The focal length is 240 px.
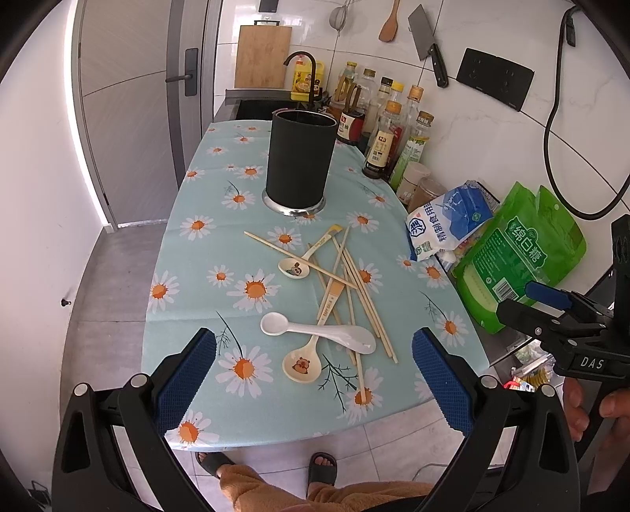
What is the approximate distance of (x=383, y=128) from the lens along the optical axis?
47.7cm

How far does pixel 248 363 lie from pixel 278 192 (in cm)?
27.7

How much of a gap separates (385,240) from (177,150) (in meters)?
1.346

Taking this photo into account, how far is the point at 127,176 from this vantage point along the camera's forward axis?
1.137 metres

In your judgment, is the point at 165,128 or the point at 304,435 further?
the point at 165,128

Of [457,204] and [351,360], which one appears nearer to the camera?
[351,360]

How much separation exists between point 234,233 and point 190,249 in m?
0.075

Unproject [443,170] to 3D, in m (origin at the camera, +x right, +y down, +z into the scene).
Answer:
(0.273, -0.200, 0.447)

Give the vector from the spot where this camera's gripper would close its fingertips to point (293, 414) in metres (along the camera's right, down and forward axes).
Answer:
(-0.024, 0.121, 0.085)

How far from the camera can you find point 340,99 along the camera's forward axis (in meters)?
0.680

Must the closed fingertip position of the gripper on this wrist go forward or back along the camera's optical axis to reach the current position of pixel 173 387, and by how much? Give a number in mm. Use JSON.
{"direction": "back", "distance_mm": 64}

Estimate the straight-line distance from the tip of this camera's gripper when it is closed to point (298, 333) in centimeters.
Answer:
15.8

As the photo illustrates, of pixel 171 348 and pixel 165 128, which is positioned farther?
pixel 165 128

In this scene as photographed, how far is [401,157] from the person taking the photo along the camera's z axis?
499 millimetres

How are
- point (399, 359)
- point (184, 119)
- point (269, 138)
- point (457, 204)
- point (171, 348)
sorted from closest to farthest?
point (171, 348) < point (399, 359) < point (457, 204) < point (269, 138) < point (184, 119)

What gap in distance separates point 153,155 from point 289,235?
4.383 feet

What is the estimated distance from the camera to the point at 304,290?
0.322 m

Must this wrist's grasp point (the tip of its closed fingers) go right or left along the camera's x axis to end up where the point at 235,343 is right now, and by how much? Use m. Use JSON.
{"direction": "left", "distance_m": 0.093}

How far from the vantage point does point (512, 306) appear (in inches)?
5.09

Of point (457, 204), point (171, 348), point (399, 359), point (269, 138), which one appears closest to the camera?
point (171, 348)

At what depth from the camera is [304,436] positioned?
0.201 metres

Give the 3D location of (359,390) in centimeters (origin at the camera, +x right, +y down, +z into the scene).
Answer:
(4.8, 14.3, 24.3)

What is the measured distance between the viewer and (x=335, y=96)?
0.673 m

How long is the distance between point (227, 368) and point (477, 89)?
60.0cm

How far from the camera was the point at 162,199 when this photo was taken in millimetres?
1365

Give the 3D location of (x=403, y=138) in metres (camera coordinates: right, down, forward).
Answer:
(0.201, -0.290, 0.488)

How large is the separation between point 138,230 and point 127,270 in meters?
0.377
